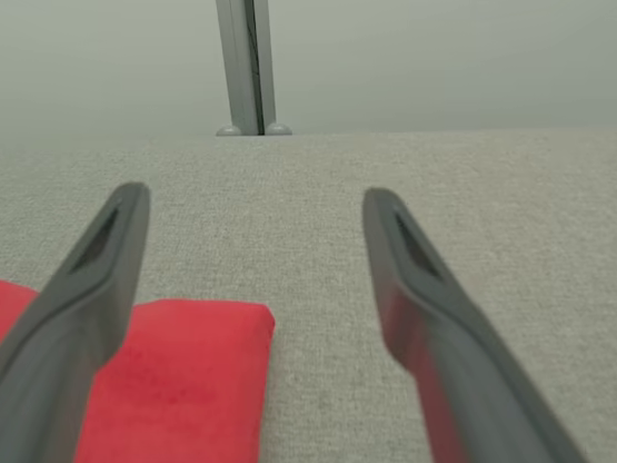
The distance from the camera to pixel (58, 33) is 0.685 m.
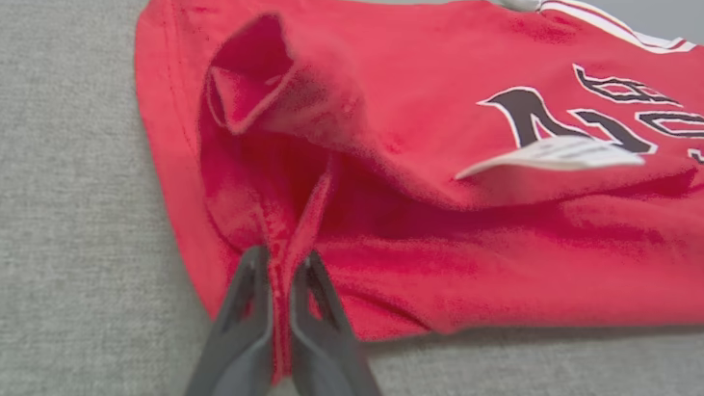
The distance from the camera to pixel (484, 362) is 0.129 m.
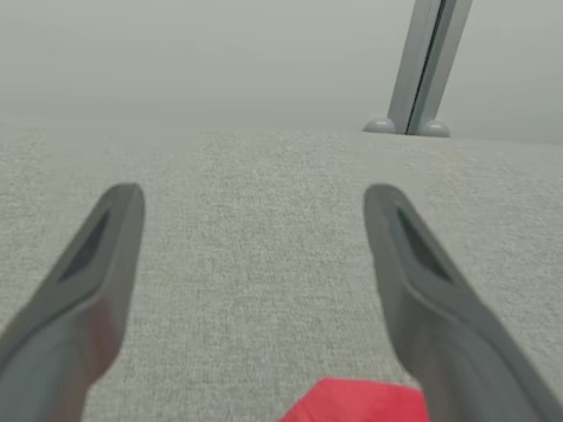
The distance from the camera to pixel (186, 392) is 0.204 m.
